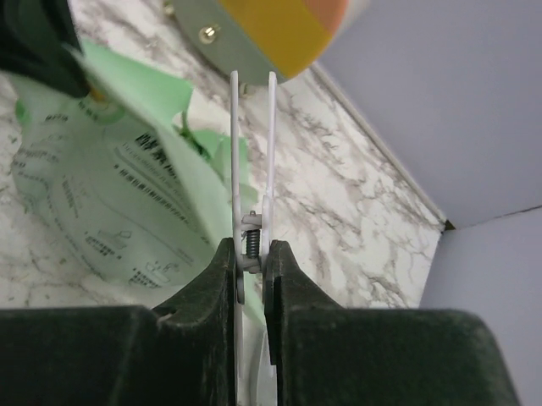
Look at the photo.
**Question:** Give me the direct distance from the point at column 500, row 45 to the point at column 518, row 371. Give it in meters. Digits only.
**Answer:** 0.454

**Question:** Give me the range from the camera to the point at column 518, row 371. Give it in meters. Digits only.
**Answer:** 0.435

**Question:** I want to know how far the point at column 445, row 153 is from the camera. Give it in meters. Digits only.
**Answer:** 0.627

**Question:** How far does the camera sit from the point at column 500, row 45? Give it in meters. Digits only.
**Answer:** 0.478

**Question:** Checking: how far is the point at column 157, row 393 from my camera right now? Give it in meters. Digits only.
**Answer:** 0.030

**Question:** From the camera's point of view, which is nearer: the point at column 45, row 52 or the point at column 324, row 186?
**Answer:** point at column 45, row 52

